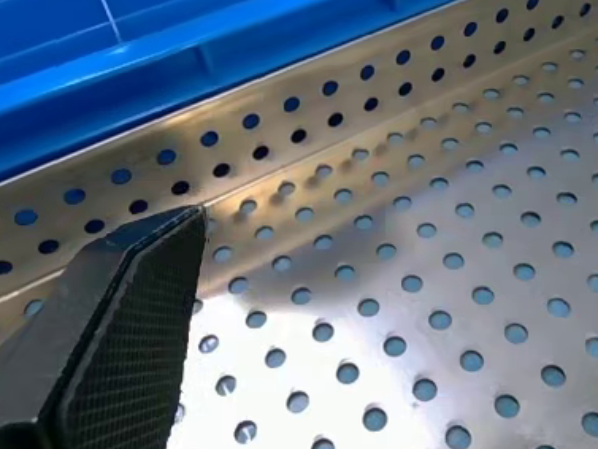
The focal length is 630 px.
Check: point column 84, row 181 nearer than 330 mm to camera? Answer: Yes.
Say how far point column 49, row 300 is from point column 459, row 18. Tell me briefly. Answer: About 189 mm, straight-line.
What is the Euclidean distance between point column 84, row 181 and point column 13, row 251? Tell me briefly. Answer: They're about 31 mm apart.
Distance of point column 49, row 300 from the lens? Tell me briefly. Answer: The depth is 72 mm.
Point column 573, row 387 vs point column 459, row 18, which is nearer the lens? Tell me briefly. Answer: Point column 573, row 387.
